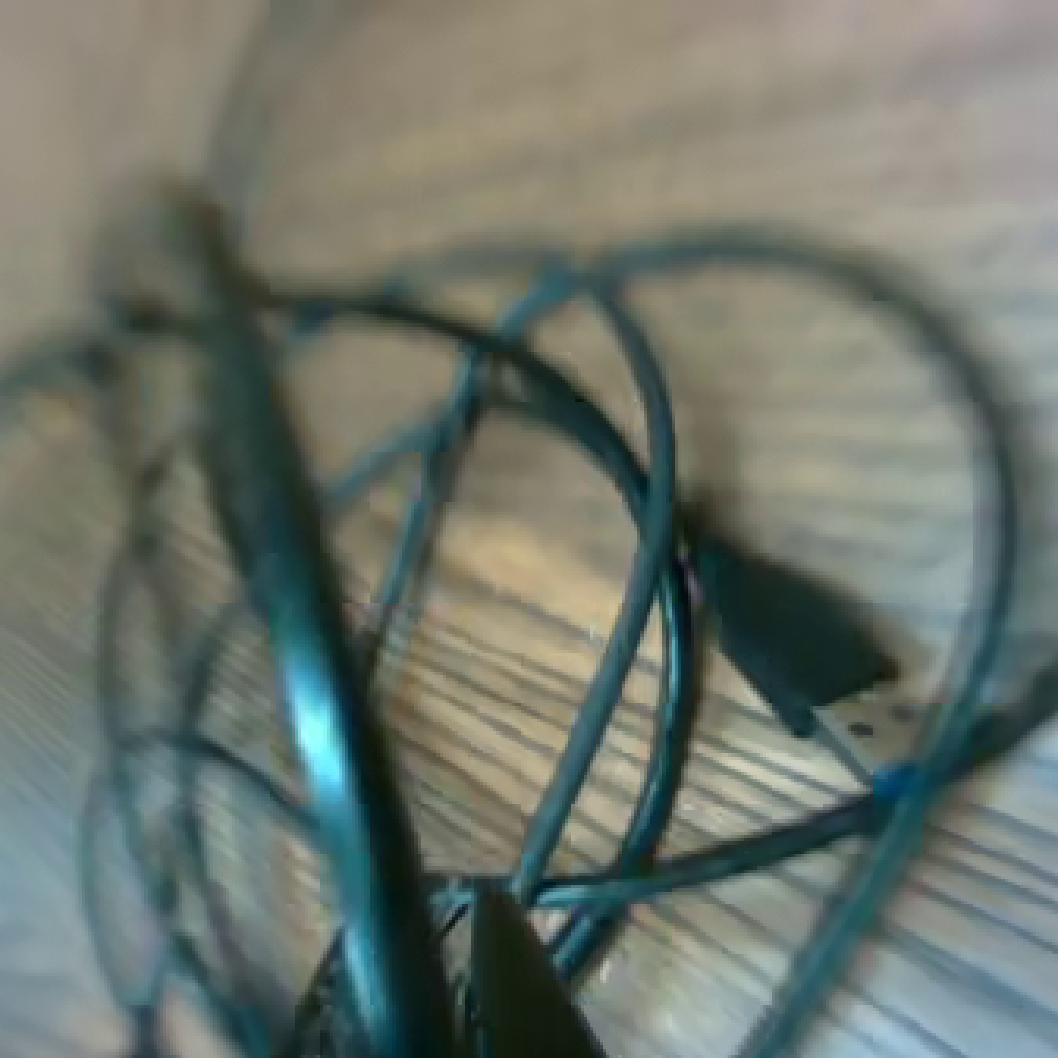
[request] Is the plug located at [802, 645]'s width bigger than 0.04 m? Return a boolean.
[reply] False
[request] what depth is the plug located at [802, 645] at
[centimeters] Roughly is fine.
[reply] 15 cm
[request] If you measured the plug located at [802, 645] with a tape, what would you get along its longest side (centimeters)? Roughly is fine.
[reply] 5 cm
